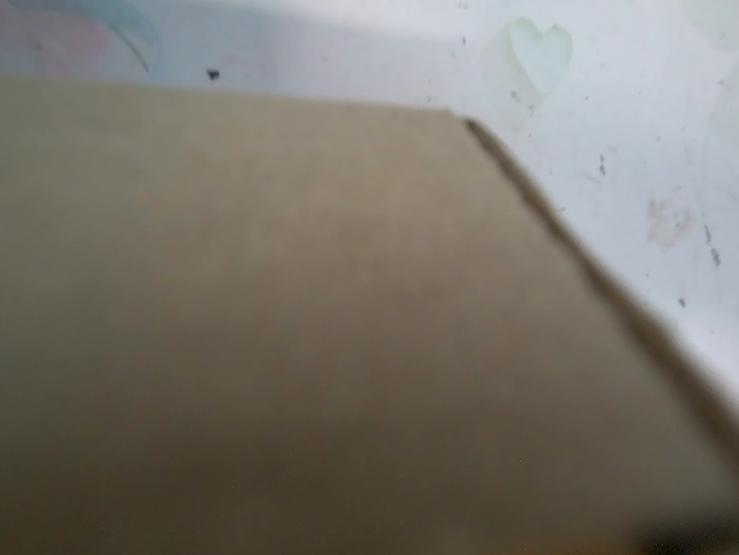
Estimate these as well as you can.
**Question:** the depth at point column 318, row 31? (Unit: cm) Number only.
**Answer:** 13.7

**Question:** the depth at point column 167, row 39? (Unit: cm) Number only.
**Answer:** 12.6

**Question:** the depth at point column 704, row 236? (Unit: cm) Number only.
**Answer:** 17.0

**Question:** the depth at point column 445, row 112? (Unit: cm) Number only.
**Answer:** 14.7

